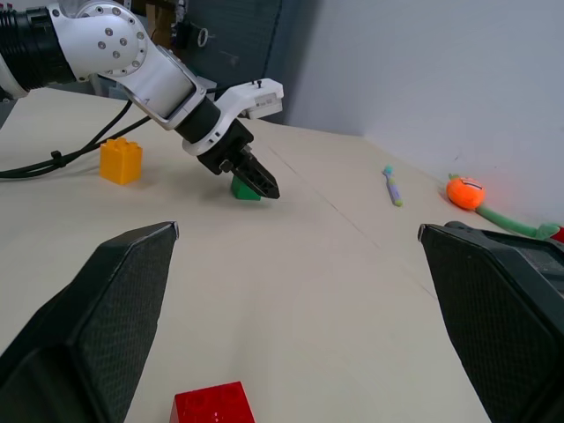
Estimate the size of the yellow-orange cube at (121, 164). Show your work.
True size ≈ 4.9 cm
Endpoints: (121, 137), (121, 184)
Size in pixels = 184 - 137 = 47 px
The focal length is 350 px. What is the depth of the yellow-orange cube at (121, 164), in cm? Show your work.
Depth = focal length * true size / size in pixels = 350 * 4.9 / 47 = 36.5 cm
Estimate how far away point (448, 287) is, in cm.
8.5
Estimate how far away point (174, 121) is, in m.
0.325
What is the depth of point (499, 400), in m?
0.066
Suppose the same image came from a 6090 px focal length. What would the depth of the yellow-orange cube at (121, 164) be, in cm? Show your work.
Depth = focal length * true size / size in pixels = 6090 * 4.9 / 47 = 634.9 cm
